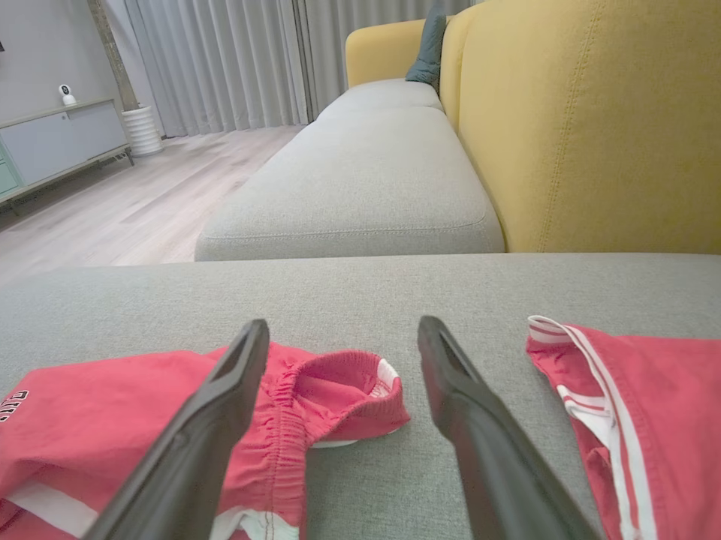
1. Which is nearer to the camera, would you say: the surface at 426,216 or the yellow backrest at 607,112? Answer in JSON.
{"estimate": "yellow backrest at 607,112"}
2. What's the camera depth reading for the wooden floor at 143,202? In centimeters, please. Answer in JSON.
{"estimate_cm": 205.4}
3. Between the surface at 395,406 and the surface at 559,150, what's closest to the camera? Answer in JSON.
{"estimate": "surface at 395,406"}
